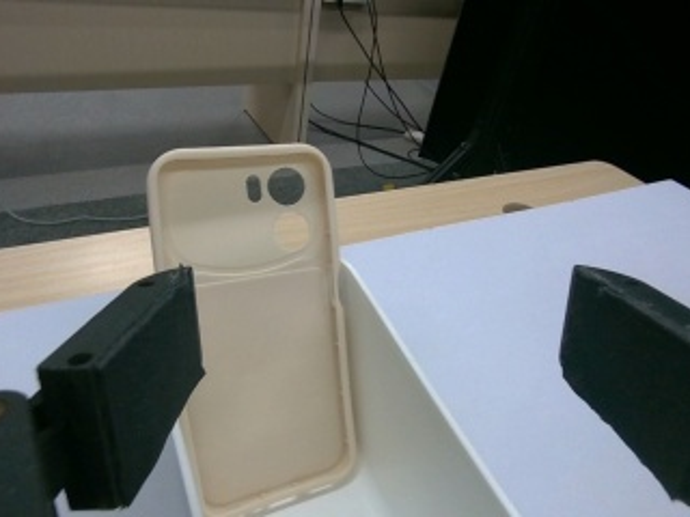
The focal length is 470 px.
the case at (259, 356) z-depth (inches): 8.7
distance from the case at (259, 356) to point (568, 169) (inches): 22.2
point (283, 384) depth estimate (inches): 8.9
